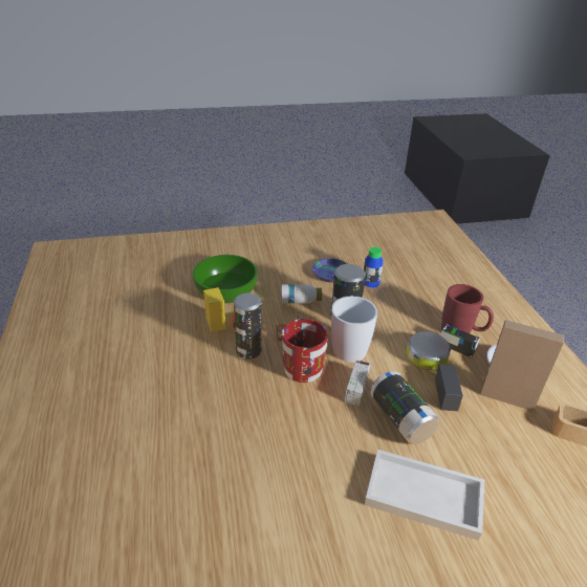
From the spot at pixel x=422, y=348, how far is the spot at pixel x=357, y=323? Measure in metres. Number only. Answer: 0.140
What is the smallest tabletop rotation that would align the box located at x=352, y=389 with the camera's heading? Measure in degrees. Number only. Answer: 17
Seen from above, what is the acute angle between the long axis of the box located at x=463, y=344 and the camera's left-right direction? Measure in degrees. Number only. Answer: 34
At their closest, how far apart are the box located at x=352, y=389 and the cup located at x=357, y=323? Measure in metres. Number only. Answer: 0.023
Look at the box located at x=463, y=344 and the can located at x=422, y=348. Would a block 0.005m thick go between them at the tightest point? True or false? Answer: True
